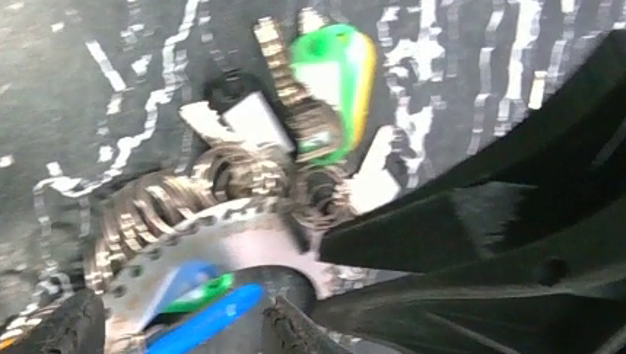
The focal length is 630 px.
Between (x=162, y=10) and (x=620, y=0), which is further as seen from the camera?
(x=620, y=0)

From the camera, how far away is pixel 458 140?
13.80 inches

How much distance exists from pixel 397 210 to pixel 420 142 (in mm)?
94

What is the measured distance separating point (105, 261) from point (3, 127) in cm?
4.6

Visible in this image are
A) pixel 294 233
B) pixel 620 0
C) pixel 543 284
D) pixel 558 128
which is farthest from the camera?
pixel 620 0

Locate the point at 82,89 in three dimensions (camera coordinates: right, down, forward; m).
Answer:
(-0.066, -0.025, 0.174)

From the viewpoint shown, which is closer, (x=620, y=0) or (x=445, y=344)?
(x=445, y=344)

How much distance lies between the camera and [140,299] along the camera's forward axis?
0.610 feet

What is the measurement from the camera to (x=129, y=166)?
190mm

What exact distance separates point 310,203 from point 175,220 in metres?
0.070

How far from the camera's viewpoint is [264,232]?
22.1 centimetres

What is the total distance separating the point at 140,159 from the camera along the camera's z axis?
0.193 meters

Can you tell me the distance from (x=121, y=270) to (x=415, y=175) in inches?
7.20

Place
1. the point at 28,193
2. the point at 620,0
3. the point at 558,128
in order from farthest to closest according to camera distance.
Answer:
the point at 620,0 → the point at 558,128 → the point at 28,193

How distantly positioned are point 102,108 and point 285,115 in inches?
2.86

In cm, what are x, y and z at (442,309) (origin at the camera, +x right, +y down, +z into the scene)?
(4.1, 4.3, 21.2)

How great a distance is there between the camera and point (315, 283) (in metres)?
0.263

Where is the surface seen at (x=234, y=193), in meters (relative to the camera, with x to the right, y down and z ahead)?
(-0.027, 0.005, 0.211)

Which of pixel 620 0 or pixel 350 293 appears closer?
pixel 350 293

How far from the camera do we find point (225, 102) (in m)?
0.217

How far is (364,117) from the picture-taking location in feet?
0.919

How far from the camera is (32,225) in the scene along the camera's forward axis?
0.547ft

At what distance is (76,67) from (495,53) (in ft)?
0.834
